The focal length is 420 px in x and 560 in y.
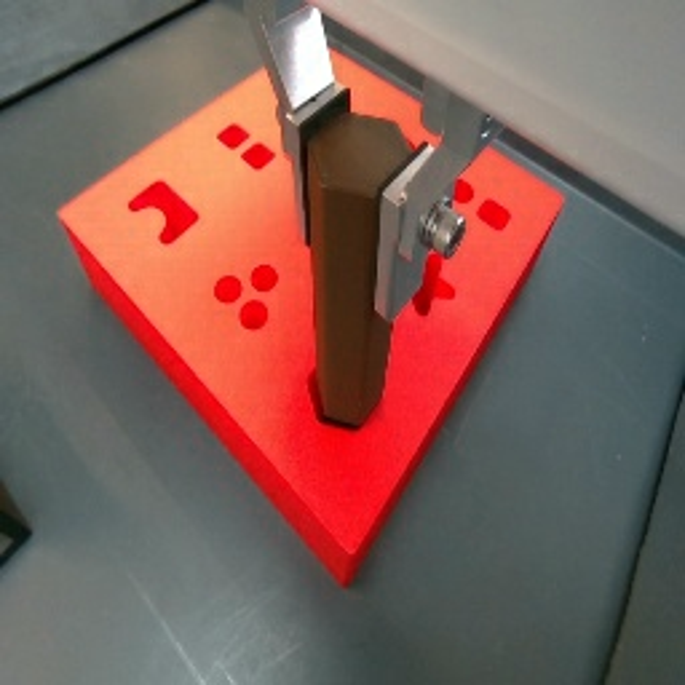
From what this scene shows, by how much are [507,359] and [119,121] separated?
35.9 cm

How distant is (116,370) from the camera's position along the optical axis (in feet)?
0.85

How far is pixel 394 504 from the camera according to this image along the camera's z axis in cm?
21.7

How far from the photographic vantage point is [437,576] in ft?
0.70

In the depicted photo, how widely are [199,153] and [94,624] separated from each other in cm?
21.4

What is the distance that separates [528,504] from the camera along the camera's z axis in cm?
23.4

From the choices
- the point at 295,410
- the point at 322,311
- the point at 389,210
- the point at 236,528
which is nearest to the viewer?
the point at 389,210

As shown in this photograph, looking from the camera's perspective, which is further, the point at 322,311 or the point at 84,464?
the point at 84,464

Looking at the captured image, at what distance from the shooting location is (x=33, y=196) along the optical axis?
325mm

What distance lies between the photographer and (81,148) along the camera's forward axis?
0.35m

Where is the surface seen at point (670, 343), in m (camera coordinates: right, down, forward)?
(0.236, 0.001, 0.291)

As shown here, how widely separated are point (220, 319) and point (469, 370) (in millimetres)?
140

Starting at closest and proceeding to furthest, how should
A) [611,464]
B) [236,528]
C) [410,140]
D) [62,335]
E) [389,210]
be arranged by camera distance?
[389,210] < [236,528] < [611,464] < [62,335] < [410,140]

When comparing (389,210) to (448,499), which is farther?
(448,499)

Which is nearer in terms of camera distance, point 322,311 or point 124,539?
point 322,311

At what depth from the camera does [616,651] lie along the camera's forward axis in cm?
19.5

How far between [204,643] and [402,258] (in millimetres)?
165

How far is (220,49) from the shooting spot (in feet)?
1.43

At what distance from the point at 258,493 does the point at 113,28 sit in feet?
1.33

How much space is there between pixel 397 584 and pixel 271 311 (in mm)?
124

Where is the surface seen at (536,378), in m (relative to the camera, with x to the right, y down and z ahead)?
(0.132, 0.018, 0.272)

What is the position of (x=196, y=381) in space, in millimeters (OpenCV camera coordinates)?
(-70, 15, 210)

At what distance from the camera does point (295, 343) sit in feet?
0.71
